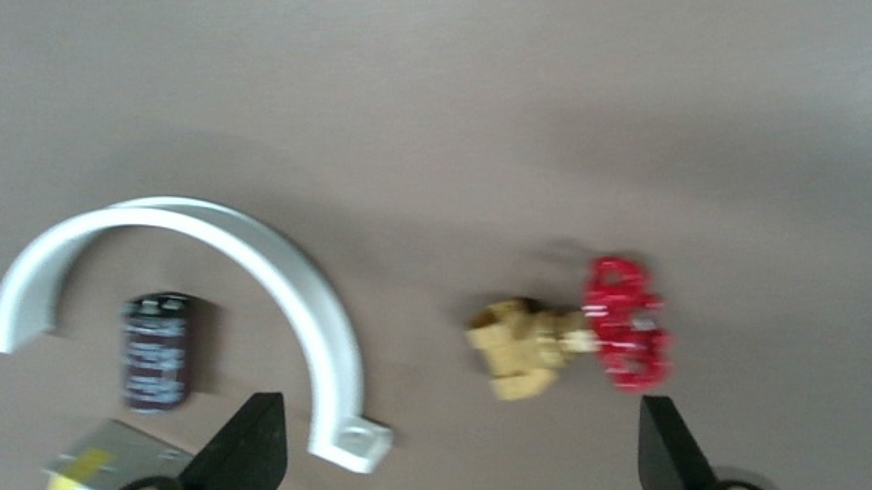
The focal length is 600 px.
Query: In a horizontally flipped copy of this image, which side of the red handle at column 626, row 330 would the white curved clamp at column 296, row 291 be on, right or left?
Result: Right.
Query: If the black capacitor at column 160, row 353 had been mistakenly moved to exactly where the red handle at column 626, row 330 is, which way would it need to go back in the image, right or left?
Result: Left.
Query: In image pixel coordinates, with x growing rightward, does the white curved clamp at column 296, row 291 have a smaller x value than the black capacitor at column 160, row 353?
Result: No.
